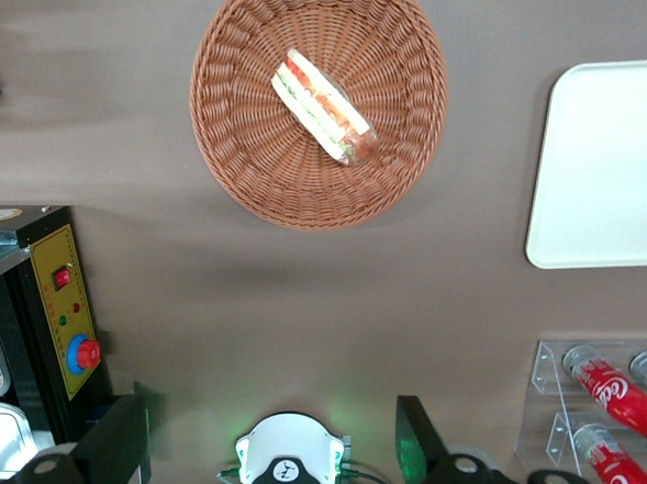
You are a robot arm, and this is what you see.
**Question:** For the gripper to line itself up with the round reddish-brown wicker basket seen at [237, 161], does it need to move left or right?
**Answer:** left

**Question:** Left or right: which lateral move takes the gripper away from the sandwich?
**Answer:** left

